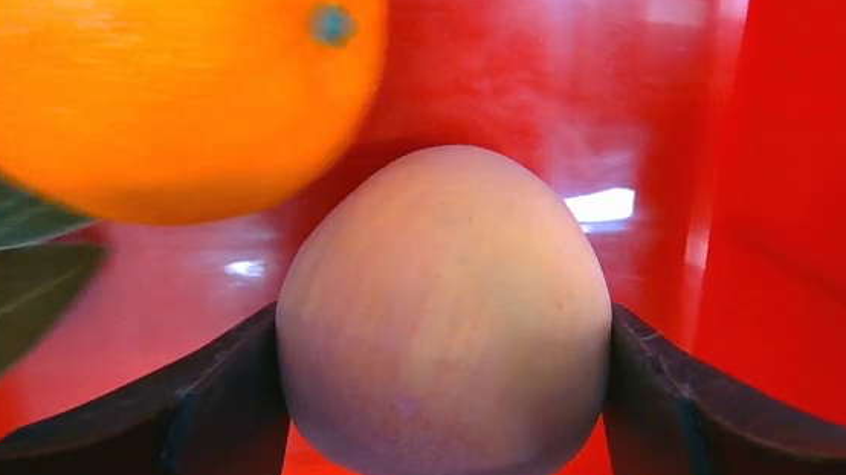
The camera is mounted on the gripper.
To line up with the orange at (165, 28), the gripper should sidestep left.
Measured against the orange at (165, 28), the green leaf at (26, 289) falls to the left in the image.
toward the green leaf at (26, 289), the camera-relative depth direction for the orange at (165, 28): farther
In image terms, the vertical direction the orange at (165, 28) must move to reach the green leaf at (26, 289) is down.
